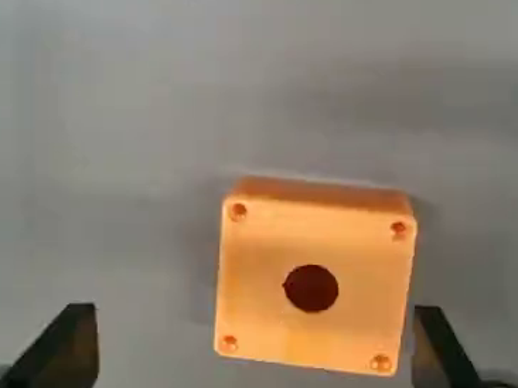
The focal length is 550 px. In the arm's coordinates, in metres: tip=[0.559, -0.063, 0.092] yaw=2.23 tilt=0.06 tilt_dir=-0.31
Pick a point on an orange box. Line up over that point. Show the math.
Orange box: pixel (317, 255)
Where the gripper would land: (276, 238)
Error right in the picture ~ 0.017 m
Error up in the picture ~ -0.008 m
Picture right, in the arm's axes = (cos(yaw), sin(yaw)) = (cos(2.23), sin(2.23)) = (-0.612, 0.790)
Picture up, in the arm's axes = (-sin(yaw), cos(yaw)) = (-0.790, -0.612)
Move = error right * picture right + error up * picture up = 0.017 * (-0.612, 0.790) + (-0.008) * (-0.790, -0.612) = (-0.004, 0.018) m
New position = tip + move = (0.559, -0.063) + (-0.004, 0.018) = (0.555, -0.045) m
Distance to move = sqrt((-0.004)**2 + 0.018**2) = 0.018 m
Lined up before moving (within 0.02 m)? 0.018 < 0.02, so yes
